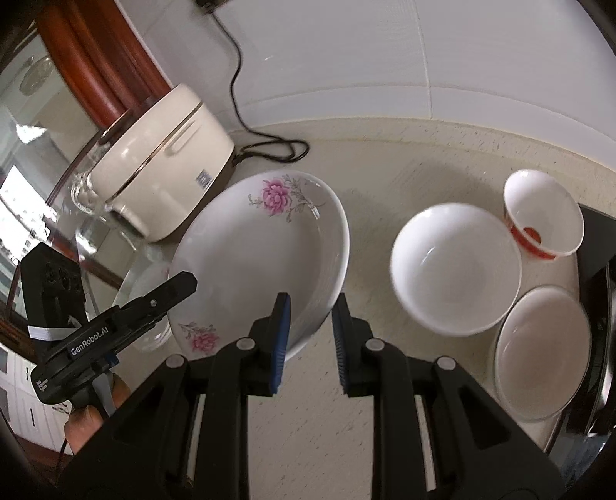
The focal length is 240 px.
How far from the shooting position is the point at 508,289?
0.150 metres

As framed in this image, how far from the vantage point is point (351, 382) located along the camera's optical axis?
6.6 cm

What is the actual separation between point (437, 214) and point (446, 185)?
0.106 m

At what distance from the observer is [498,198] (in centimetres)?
23.8

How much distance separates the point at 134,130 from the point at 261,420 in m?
0.403

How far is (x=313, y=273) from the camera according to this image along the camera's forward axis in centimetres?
15.3

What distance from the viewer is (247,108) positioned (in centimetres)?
41.2

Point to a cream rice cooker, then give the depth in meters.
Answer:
[165,169], 0.282 meters

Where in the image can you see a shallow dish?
(539,350)

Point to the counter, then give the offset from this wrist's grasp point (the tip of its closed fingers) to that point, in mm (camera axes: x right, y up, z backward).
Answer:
[310, 410], offset (-1, -137, -70)

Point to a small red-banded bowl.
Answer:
[543, 215]

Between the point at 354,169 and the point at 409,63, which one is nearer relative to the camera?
the point at 409,63

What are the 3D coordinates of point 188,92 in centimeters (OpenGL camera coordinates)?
(-20.0, 24.5, -29.2)

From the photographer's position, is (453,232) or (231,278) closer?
(231,278)

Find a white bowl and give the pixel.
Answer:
[453, 266]

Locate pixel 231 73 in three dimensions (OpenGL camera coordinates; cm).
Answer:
(-14.7, 31.4, -34.0)

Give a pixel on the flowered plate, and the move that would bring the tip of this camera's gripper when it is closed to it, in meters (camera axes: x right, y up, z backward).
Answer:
[261,253], offset (-0.038, 0.028, -0.047)

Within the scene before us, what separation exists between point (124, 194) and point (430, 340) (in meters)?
0.427

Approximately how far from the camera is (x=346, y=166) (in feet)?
1.162

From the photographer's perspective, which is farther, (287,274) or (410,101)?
(410,101)

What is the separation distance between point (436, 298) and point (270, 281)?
0.500 ft

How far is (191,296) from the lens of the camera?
162mm

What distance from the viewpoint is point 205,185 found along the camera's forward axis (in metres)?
0.345
